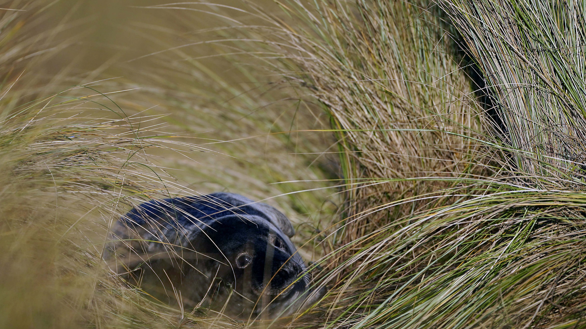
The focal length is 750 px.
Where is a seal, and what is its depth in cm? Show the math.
Position in the image: (211, 255)
Edges: (111, 234), (309, 274)
Size in pixels = √((309 − 111)² + (274 − 234)²) = 202 px
Physical size ≈ 48.0 cm
Depth = focal length × physical size / size in pixels = 750 × 48.0 / 202 = 178.2 cm
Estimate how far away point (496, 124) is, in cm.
183.2
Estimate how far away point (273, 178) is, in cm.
247.0
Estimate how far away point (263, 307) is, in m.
1.74
